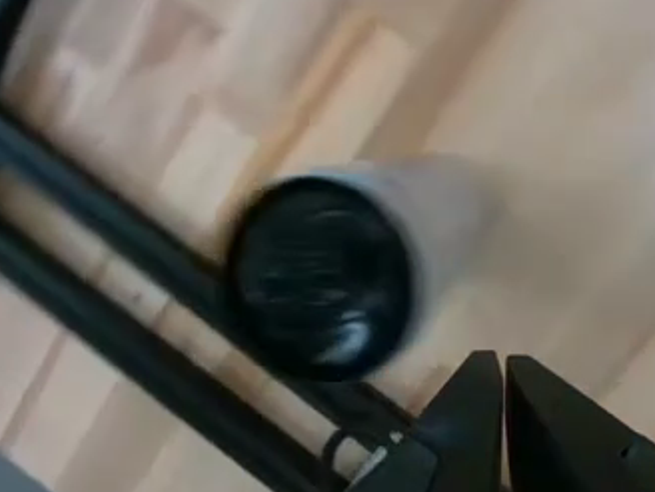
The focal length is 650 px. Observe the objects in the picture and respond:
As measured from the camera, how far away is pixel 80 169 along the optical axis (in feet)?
1.203

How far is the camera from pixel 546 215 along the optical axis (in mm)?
291

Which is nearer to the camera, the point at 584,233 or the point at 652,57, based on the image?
the point at 652,57

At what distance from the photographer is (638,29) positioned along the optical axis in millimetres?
263

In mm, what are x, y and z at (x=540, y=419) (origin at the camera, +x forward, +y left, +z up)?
(76, -26, -21)

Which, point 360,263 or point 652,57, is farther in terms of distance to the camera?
point 652,57

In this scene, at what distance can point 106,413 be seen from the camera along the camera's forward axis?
397 mm

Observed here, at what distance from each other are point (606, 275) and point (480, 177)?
7.5cm

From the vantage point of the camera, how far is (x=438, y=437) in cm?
7.2

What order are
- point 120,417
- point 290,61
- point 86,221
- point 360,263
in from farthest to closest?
point 120,417
point 86,221
point 290,61
point 360,263

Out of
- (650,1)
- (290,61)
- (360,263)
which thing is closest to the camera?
(360,263)

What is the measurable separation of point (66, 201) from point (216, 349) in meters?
0.107

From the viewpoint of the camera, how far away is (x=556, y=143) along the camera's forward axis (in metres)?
0.284

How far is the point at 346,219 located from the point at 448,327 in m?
0.172

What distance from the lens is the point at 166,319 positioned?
368 mm

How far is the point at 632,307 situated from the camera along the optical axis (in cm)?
28.3

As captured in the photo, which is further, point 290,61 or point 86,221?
point 86,221

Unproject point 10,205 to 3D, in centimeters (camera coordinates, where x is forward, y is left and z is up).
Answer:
(38.5, 16.8, 2.2)

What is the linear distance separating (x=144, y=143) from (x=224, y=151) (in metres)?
0.045

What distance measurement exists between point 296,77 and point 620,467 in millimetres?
284

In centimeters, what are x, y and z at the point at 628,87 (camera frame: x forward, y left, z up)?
(26.9, -13.2, 7.1)

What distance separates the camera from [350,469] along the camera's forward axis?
33.1cm

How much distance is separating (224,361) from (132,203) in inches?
3.81
